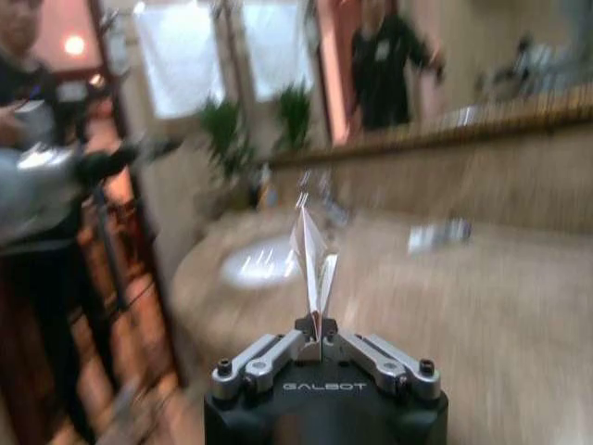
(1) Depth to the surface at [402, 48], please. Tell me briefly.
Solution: Looks like 1.60 meters.
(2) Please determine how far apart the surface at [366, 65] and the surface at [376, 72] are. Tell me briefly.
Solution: Around 0.07 meters, point to point.
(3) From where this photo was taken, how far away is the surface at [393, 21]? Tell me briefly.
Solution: It's roughly 1.58 meters from the lens.
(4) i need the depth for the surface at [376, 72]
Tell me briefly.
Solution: Depth: 1.65 meters.
